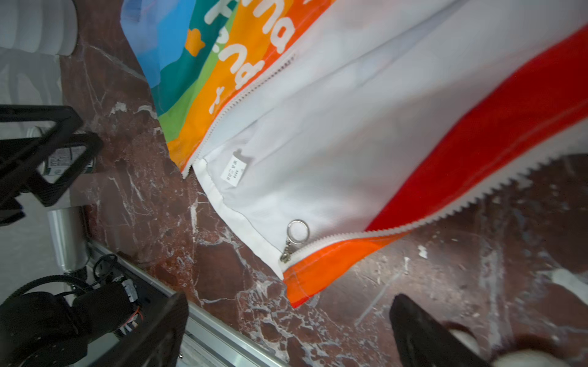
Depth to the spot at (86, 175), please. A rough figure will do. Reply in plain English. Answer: About 39 cm from the camera.
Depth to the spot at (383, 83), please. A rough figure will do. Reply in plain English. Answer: About 12 cm from the camera.
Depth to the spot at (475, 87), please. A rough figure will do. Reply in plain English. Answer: About 10 cm from the camera.
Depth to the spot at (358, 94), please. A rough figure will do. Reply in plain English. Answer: About 13 cm from the camera.
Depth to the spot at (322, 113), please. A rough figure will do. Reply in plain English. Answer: About 14 cm from the camera.
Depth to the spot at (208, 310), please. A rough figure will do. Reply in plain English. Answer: About 26 cm from the camera.
